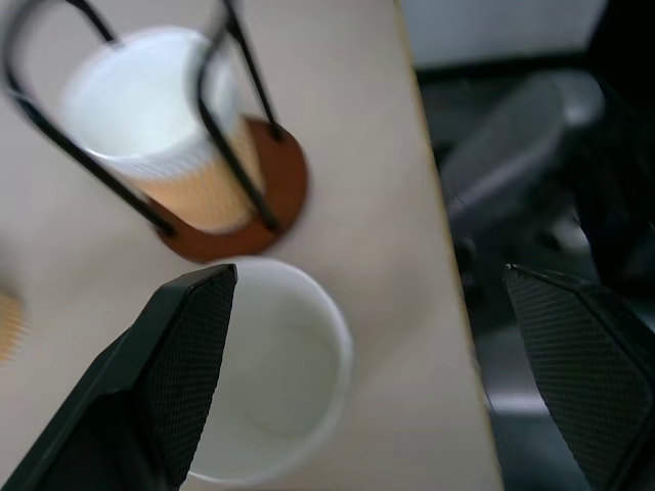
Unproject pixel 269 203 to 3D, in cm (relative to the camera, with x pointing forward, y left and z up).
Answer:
(24.4, 3.5, 2.7)

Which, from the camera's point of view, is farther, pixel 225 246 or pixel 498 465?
pixel 225 246

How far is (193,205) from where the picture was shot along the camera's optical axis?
8.09 inches

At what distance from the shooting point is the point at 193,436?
0.07m

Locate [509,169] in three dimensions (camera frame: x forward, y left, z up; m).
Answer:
(0.393, -0.178, 0.077)

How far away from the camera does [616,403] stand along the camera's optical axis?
0.212 ft

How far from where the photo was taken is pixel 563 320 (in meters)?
0.08

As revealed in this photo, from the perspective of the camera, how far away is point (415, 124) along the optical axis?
26.0 centimetres

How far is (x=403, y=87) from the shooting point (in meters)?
0.27

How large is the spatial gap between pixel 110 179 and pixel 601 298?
19.0 centimetres

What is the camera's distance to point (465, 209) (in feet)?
1.52

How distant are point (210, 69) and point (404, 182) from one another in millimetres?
137

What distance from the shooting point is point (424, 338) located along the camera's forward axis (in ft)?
0.70

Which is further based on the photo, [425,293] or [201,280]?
[425,293]

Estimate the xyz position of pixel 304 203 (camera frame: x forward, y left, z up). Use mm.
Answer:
(243, 14, 27)

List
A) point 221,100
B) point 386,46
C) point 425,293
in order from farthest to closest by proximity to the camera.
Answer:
1. point 386,46
2. point 425,293
3. point 221,100

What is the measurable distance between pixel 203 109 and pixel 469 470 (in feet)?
0.65

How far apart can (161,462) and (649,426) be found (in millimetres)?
75

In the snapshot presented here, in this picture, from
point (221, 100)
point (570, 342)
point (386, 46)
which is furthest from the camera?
point (386, 46)

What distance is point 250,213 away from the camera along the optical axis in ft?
0.79

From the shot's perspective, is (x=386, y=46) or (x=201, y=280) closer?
(x=201, y=280)

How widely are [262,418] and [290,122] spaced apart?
18.4 centimetres

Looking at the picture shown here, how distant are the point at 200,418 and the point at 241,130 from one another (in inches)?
6.03
